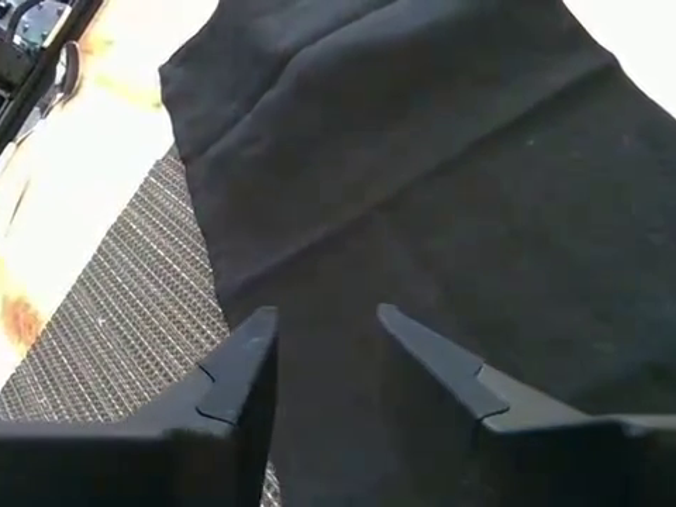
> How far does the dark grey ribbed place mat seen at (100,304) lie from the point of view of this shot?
320 millimeters
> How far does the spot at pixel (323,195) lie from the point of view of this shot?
266 millimeters
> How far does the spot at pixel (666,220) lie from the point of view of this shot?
197 millimeters
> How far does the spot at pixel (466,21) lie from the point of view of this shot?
264 millimeters
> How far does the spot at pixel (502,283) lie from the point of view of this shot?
214 millimeters
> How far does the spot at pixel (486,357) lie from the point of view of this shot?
206 millimeters
